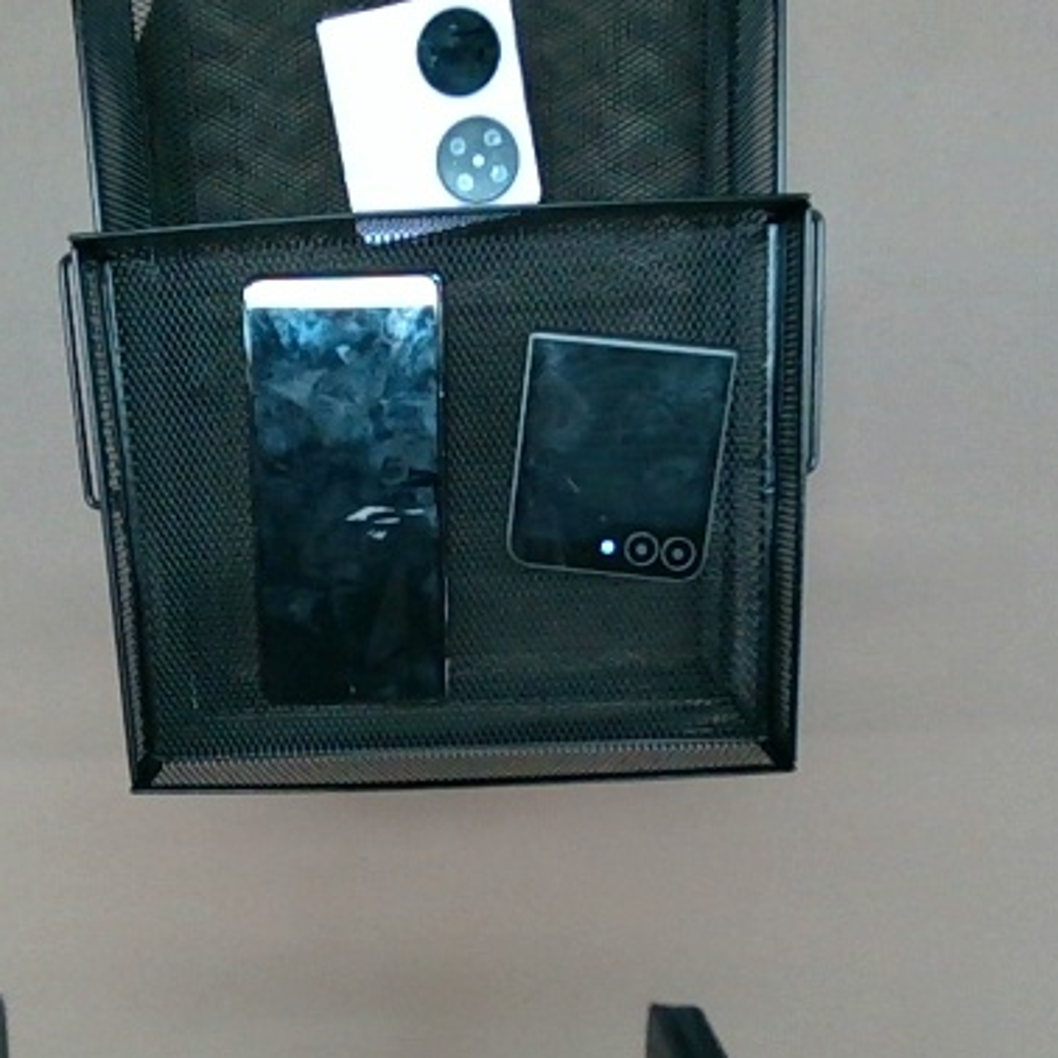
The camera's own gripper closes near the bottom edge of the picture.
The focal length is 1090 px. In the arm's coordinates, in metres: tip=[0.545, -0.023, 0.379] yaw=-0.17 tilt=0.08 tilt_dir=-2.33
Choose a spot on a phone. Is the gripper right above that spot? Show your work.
Phone: at (340, 348)
Spot straight below the gripper: (401, 670)
Offset right in the image ≈ -0.019 m
Offset up in the image ≈ 0.117 m
Image right, in the arm's axes = (cos(yaw), sin(yaw)) = (cos(-0.17), sin(-0.17)) = (0.986, -0.169)
Image up, in the arm's axes = (-sin(yaw), cos(yaw)) = (0.169, 0.986)
Move = offset right × image right + offset up × image up = -0.019 × (0.986, -0.169) + 0.117 × (0.169, 0.986) = (0.001, 0.119) m
Target = tip + move = (0.545, -0.023) + (0.001, 0.119) = (0.546, 0.096) m
Distance to move = √(0.001² + 0.119²) = 0.119 m
Lined up (within 0.02 m)? 0.119 ≥ 0.02, so no
